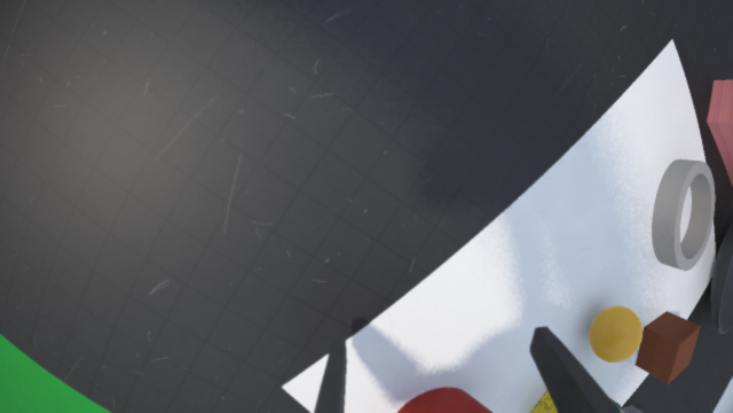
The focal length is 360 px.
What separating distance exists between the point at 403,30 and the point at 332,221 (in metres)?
0.098

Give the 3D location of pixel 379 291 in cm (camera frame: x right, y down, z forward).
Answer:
(0.7, 4.3, 17.9)

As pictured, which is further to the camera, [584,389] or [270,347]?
[270,347]

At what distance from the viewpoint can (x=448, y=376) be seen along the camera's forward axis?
0.200 metres

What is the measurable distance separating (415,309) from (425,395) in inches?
2.31

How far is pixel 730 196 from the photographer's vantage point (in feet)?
0.966

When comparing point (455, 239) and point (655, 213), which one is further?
point (655, 213)

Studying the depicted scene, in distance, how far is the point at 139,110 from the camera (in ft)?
0.446

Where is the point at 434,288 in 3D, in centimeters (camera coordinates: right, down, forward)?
(3.6, 4.3, 18.7)

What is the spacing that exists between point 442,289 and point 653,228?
205 mm

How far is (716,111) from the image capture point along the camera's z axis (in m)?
0.244

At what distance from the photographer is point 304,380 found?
17.5 cm

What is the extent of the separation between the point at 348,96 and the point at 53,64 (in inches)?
5.83

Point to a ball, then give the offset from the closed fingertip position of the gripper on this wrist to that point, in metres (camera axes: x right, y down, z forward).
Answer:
(615, 334), offset (0.135, 0.024, 0.044)

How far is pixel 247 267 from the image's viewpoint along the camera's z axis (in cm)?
16.0

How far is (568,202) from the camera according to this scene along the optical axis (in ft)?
0.671

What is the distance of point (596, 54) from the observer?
0.646 feet

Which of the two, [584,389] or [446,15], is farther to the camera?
[446,15]

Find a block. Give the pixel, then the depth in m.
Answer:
[667, 347], 0.231 m
